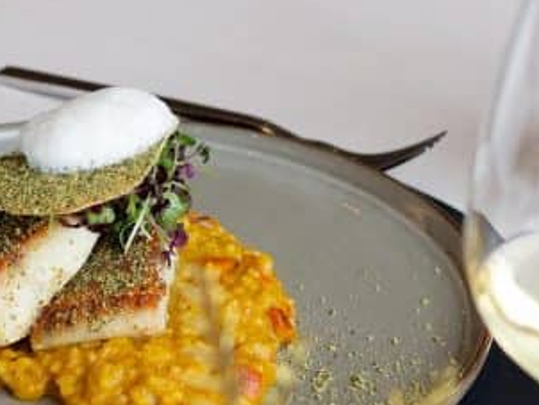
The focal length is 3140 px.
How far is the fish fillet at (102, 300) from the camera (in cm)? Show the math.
Endpoints: (29, 332), (169, 313)
Real size: about 4.4 cm
Size in pixels = sqrt((169 - 29)^2 + (332 - 313)^2) = 141 px
Depth = focal length * real size / size in pixels = 3140 * 4.4 / 141 = 98.0 cm
